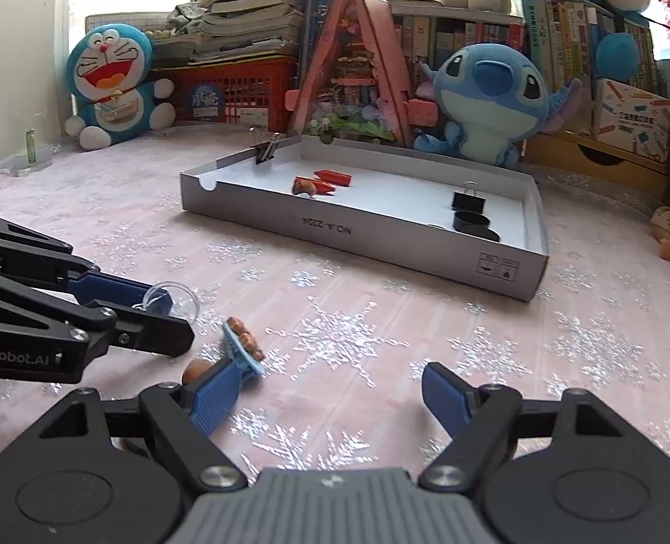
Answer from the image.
**Question:** Is the spot at (x=540, y=104) less than 500 mm out from the lens? (Y/N)
**Answer:** Y.

**Question:** Guess how far the spot at (x=363, y=314) is from the lens. In millimeters, please.
**Answer:** ~217 mm.

**Question:** What distance separates the spot at (x=189, y=203) from the camera in millimeters?
**Answer:** ~324 mm.

**Question:** How much distance separates the camera from the spot at (x=202, y=11) in millimeters?
**Answer:** ~666 mm.

**Question:** Estimate how far from the lens the spot at (x=180, y=127) is. In millimeters, please.
**Answer:** ~645 mm.

